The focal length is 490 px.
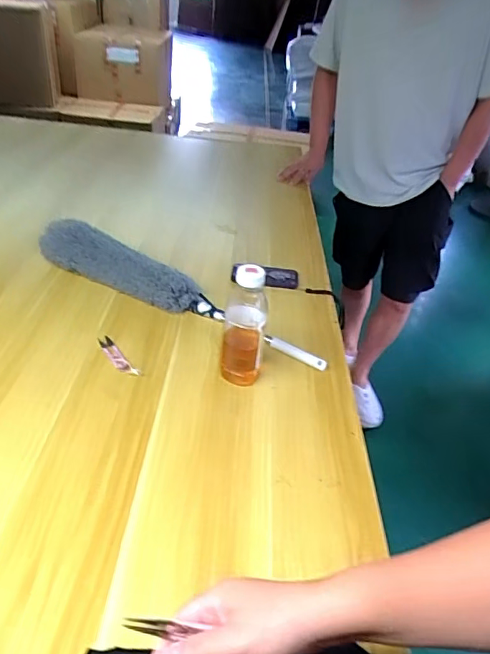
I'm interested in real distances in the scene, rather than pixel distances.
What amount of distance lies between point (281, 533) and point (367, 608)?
0.294m

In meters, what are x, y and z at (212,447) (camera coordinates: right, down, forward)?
(-0.045, 0.167, 0.685)

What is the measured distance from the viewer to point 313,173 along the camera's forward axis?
1608 millimetres

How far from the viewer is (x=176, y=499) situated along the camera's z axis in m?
0.619

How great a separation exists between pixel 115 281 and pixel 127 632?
2.091 ft

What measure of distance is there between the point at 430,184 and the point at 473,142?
17.6 centimetres

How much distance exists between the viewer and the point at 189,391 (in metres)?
0.761

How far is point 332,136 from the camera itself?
1544 millimetres

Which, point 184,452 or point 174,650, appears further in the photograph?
point 184,452

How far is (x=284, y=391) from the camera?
818mm

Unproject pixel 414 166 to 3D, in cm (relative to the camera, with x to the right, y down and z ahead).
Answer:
(55.3, -52.5, 160.7)

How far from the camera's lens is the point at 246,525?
2.034ft

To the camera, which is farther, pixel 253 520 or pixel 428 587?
pixel 253 520

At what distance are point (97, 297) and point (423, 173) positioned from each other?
1162 mm

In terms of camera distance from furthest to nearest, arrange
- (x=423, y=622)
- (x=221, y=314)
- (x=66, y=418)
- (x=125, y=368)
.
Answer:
(x=221, y=314) > (x=125, y=368) > (x=66, y=418) > (x=423, y=622)

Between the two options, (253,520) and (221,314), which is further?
(221,314)

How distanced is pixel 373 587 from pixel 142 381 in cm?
52.3

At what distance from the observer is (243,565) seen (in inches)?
23.30

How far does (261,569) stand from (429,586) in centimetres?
29.3

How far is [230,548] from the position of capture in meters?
0.601

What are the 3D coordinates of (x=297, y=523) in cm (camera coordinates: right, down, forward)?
(6.7, 25.1, 63.0)

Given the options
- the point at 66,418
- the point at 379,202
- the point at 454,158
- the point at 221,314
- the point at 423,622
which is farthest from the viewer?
the point at 379,202

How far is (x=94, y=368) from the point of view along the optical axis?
0.804 m
